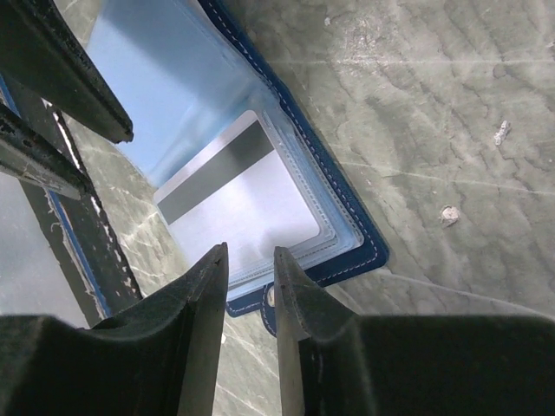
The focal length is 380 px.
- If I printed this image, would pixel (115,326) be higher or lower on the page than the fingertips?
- Lower
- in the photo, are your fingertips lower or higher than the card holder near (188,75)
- Lower
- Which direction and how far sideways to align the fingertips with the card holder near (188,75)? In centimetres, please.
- Left 2.5 cm
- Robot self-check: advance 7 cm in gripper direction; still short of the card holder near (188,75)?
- No
